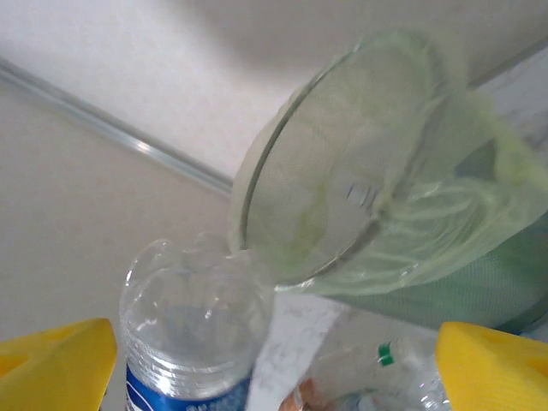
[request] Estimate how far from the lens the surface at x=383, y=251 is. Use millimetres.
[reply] 218 millimetres
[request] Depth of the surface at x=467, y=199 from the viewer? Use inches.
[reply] 8.5 inches
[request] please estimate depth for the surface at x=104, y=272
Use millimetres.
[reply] 748 millimetres
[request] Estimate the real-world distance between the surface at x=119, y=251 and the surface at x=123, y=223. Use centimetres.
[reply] 7.1 centimetres
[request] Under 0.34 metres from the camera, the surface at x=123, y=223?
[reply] no
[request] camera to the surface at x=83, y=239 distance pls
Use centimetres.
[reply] 74.6 centimetres
